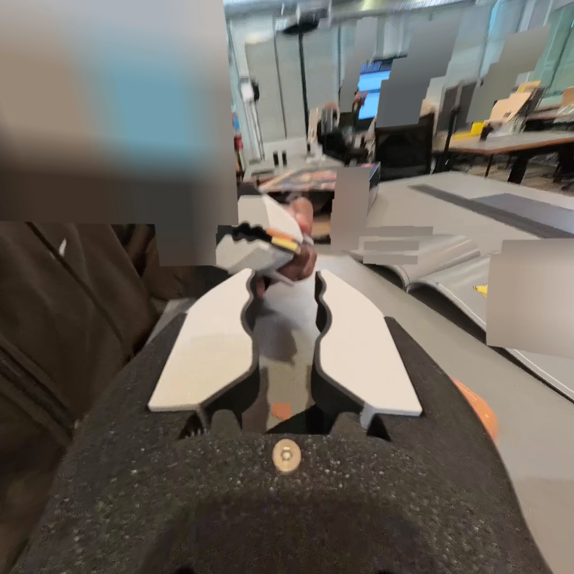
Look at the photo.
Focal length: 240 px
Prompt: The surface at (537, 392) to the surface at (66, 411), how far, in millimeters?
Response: 362 mm.

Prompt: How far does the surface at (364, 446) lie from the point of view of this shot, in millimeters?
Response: 52 mm.

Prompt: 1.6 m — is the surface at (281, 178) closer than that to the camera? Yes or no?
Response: Yes.

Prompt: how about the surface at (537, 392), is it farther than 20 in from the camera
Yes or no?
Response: No.

